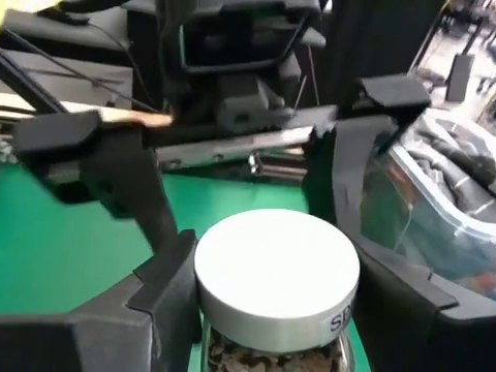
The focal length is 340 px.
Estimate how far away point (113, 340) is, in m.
0.047
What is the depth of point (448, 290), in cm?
6.6
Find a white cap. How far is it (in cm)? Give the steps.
Position in the image: (277, 271)
Opposite edges: (198, 281), (357, 281)
Span in pixels = 357 − 198 = 159 px
Physical span ≈ 3.8 cm
Depth = focal length × physical span ÷ span in pixels = 340 × 3.8 ÷ 159 = 8.1 cm
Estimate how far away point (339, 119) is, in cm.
16.5
